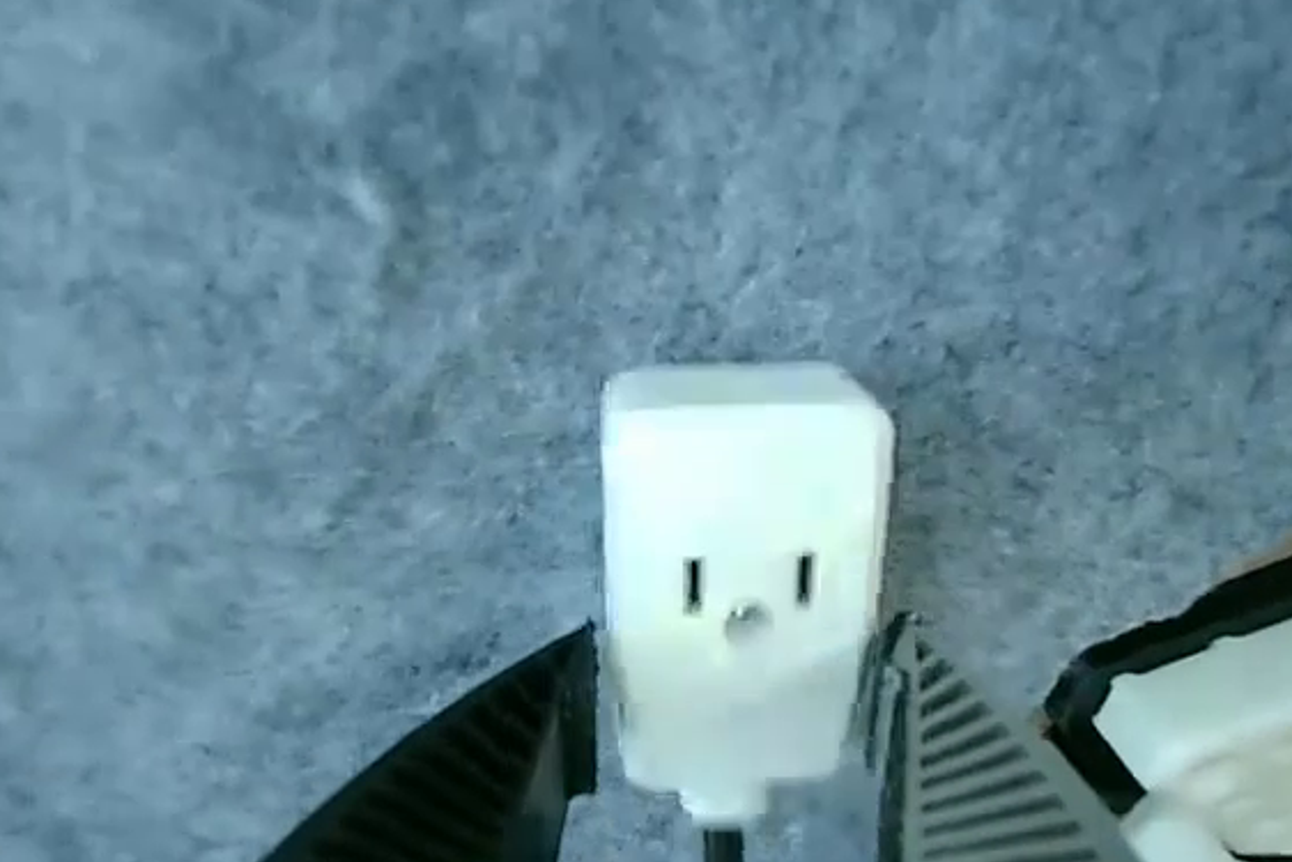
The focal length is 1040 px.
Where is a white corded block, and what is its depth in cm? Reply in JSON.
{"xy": [1265, 727], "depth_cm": 14.0}
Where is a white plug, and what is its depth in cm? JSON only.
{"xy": [743, 472], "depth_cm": 10.8}
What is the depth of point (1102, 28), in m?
0.106
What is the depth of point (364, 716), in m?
0.136
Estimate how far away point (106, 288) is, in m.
0.103
